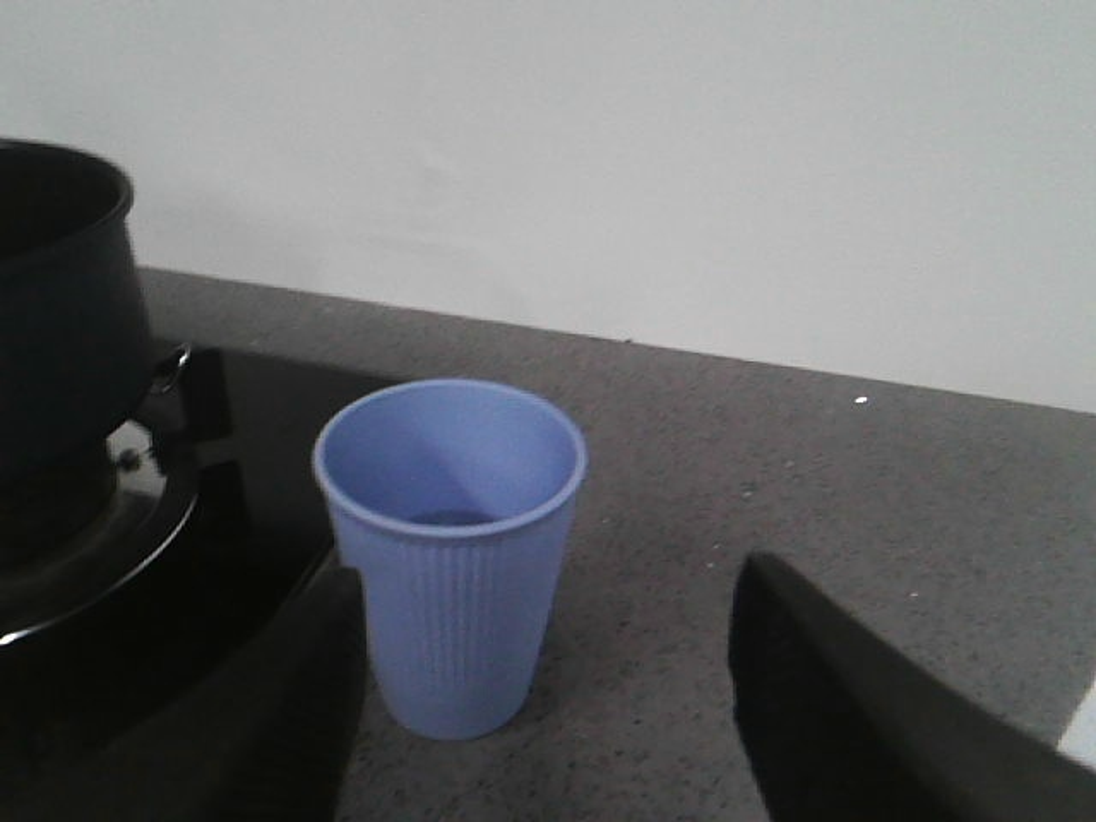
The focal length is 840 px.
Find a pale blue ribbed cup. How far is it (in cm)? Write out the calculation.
Location: (451, 478)
Edges: (427, 381), (522, 704)
Span in pixels = sqrt((522 - 427)**2 + (704 - 381)**2) = 337 px
Physical span ~ 11.8 cm
Distance = focal length * physical span / span in pixels = 840 * 11.8 / 337 = 29.4 cm
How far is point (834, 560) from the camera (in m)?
0.387
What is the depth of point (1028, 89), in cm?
44.3
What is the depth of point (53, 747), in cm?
27.3
